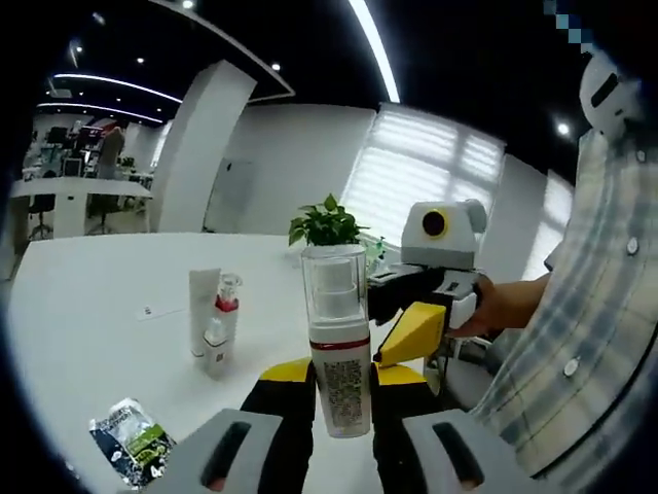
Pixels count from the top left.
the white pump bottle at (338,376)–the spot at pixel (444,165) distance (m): 2.6
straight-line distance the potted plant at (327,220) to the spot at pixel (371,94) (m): 2.4
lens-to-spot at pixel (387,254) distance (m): 2.2
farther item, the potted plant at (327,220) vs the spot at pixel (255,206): spot at pixel (255,206)
